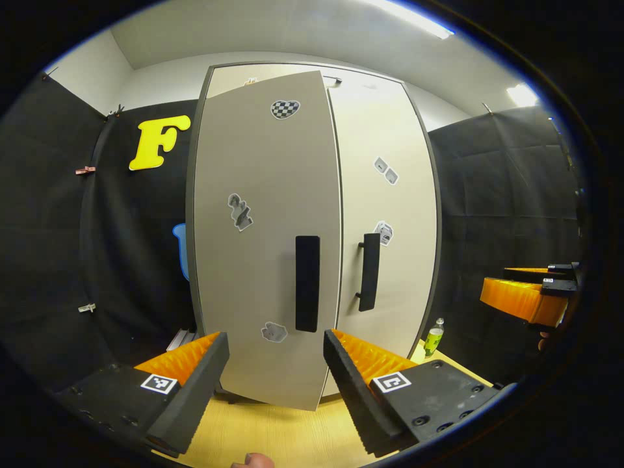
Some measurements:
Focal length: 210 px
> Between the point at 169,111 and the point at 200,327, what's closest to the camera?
The point at 200,327, by the look of it.
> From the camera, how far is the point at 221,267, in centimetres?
The camera is 33.1 centimeters from the point at 221,267.
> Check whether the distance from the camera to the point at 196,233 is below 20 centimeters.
no
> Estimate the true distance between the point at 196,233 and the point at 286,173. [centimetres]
The distance is about 20.7 centimeters.
